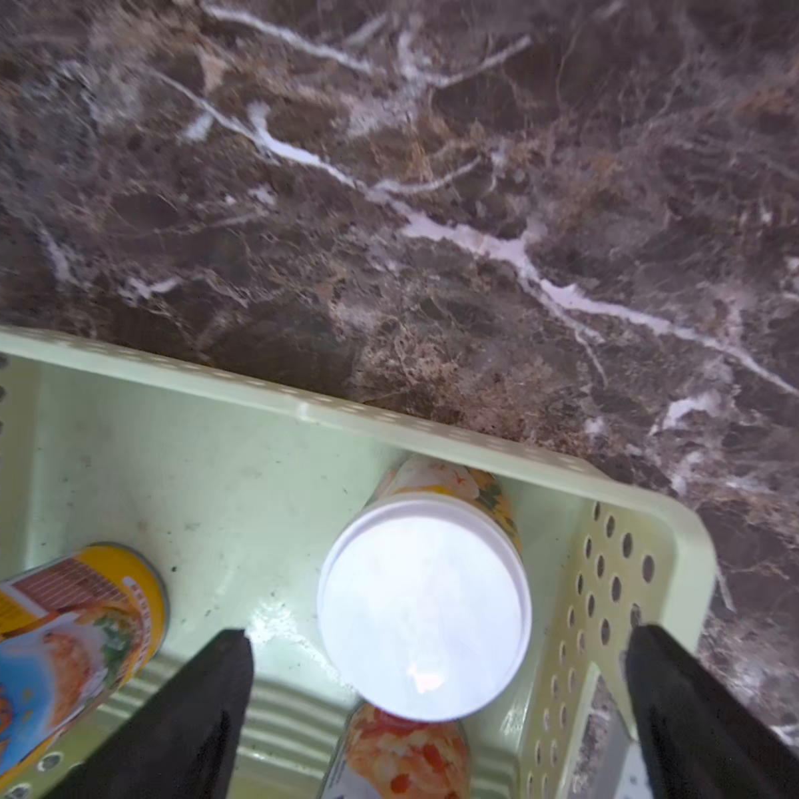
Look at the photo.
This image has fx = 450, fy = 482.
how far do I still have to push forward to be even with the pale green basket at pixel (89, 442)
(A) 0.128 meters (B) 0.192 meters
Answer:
(A) 0.128 meters
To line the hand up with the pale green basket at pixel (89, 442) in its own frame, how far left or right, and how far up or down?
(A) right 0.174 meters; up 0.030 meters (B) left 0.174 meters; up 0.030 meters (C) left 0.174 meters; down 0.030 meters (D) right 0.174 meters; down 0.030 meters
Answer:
(C) left 0.174 meters; down 0.030 meters
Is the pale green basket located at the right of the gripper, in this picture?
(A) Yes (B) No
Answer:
(B) No
